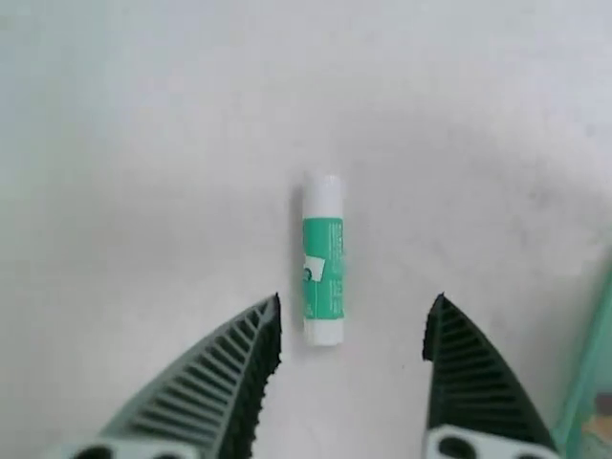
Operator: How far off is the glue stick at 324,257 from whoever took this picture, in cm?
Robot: Around 21.2 centimeters.
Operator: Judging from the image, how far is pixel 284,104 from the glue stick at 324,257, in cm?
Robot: Around 8.4 centimeters.
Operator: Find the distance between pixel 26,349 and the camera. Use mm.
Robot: Around 238 millimeters.
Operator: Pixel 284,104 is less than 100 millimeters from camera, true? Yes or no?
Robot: No.
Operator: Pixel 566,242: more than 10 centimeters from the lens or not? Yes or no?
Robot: Yes.
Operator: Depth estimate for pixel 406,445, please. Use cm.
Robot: Around 22.8 centimeters.
